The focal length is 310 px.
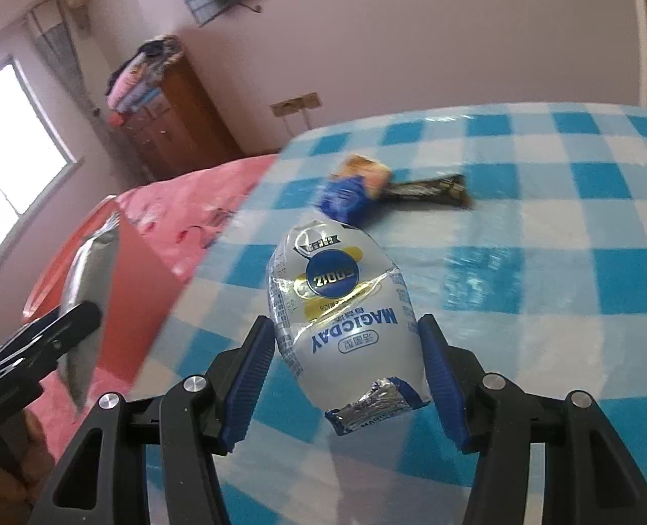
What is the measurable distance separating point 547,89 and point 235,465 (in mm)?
1513

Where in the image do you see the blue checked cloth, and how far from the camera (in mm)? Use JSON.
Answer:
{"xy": [573, 263], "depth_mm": 168}

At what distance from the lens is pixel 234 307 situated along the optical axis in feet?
0.97

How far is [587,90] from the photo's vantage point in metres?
0.79

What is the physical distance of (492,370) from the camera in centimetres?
15.9

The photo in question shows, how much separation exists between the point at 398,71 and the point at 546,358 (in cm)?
143.5

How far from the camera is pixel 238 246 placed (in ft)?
1.19

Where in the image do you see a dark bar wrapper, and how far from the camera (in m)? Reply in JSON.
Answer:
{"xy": [432, 190], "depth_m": 0.258}

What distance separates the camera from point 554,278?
0.561 feet

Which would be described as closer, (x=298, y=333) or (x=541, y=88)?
(x=298, y=333)

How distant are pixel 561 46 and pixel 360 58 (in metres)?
0.93

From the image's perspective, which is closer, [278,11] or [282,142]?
[278,11]

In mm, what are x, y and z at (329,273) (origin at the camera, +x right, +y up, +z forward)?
(2, -5, 127)

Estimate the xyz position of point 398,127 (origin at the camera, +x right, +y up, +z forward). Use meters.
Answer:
(0.100, 0.184, 0.387)

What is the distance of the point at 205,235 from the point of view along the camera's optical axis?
2.168 feet

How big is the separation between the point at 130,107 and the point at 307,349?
2.47 m

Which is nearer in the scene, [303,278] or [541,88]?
[303,278]

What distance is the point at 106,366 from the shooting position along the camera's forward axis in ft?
1.03

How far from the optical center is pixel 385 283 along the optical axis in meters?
0.12
